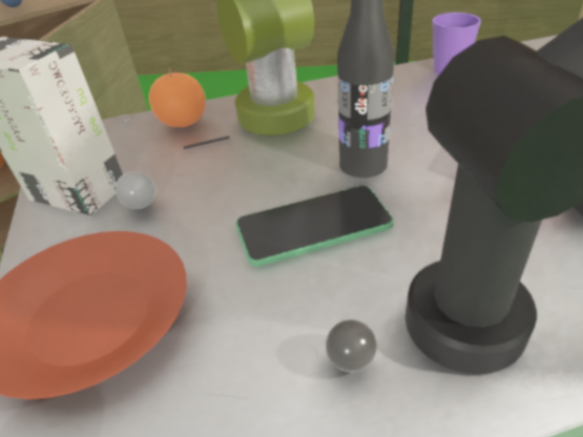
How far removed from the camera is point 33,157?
1.688ft

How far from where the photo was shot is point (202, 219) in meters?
0.521

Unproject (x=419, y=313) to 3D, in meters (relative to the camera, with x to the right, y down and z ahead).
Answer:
(0.099, 0.074, 0.352)

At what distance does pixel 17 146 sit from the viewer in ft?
1.686

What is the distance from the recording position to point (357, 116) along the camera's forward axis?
1.663ft

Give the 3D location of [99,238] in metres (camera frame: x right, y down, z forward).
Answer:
(-0.193, 0.021, 0.477)

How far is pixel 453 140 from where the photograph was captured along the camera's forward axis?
265mm

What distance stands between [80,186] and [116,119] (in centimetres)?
23.4

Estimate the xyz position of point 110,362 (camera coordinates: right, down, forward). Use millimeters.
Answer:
(-143, 115, 370)

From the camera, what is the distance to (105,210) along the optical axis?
1.800 ft

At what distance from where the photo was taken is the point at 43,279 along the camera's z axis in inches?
17.80

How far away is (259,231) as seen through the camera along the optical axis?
1.587 ft

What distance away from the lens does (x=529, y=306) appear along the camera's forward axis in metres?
0.347
